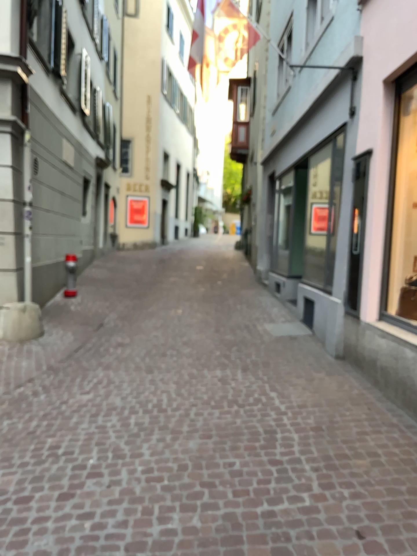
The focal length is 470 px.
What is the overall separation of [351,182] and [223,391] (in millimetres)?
2425

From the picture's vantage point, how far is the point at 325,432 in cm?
315

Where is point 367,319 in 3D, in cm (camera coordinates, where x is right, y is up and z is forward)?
(144, -43, 425)

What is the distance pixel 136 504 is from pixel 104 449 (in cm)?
70

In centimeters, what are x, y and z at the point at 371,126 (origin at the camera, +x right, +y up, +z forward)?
(148, 132, 425)

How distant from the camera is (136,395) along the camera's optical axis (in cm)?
402

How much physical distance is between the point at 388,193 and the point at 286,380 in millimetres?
1903

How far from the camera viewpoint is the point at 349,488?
2477 millimetres

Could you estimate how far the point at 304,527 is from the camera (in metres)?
2.18

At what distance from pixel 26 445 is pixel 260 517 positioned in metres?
1.77

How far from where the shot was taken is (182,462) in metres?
2.82

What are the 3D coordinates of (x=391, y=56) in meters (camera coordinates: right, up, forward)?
(1.51, 1.77, 3.85)

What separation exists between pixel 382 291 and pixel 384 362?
733 millimetres

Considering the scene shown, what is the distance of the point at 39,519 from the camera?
92.4 inches

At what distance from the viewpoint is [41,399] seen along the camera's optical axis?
4066mm

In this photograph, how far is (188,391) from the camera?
13.4 ft

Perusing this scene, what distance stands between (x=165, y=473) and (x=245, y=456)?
50cm

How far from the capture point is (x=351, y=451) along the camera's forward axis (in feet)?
9.41
